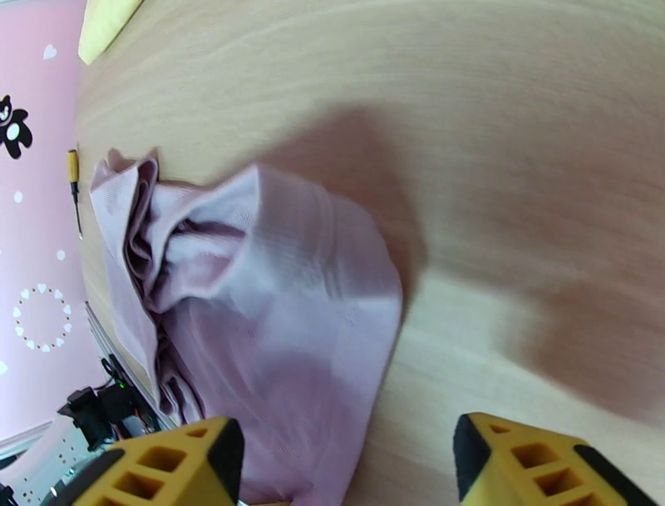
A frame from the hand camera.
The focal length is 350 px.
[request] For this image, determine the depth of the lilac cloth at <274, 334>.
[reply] 17.3 cm
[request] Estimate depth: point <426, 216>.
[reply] 11.3 cm
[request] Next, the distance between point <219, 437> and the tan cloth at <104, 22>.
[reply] 39.6 cm
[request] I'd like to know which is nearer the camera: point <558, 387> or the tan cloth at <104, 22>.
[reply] Point <558, 387>
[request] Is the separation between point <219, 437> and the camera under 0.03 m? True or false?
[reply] False
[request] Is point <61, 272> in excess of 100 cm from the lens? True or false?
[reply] False
